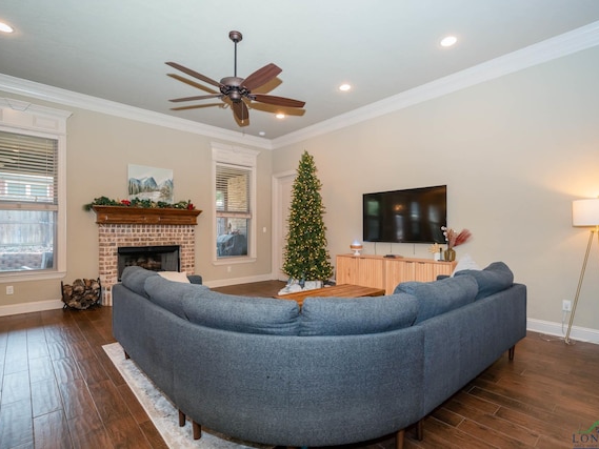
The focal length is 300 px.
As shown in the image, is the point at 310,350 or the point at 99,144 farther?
the point at 99,144

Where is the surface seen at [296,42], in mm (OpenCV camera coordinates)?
(-32, -2004, 3344)

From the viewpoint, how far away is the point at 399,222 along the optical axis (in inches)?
185

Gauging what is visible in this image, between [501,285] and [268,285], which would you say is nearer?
[501,285]

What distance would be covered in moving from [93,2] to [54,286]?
3.87 meters

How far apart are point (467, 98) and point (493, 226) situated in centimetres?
174

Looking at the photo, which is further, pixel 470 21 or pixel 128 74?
pixel 128 74

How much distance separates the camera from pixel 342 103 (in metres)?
5.00

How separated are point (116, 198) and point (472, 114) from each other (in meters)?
5.58

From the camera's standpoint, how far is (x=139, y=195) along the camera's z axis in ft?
17.7

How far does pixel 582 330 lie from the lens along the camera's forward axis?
3135 mm

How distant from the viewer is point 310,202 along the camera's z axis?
5.52m

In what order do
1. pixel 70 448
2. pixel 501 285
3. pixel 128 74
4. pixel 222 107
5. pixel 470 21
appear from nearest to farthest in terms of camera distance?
pixel 70 448 → pixel 501 285 → pixel 470 21 → pixel 128 74 → pixel 222 107

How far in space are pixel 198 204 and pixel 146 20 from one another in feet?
11.4

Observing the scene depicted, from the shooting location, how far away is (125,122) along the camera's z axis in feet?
17.2

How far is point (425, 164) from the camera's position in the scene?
447 centimetres

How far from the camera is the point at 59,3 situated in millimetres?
2835

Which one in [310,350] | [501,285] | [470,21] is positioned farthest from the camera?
[470,21]

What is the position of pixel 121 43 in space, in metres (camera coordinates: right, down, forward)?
(-1.96, -2.00, 3.41)

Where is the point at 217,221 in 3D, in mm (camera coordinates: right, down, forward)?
(-1711, -65, 6396)

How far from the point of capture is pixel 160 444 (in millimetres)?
1700

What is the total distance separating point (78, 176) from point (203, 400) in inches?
185

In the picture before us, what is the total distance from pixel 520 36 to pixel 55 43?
5.09 metres
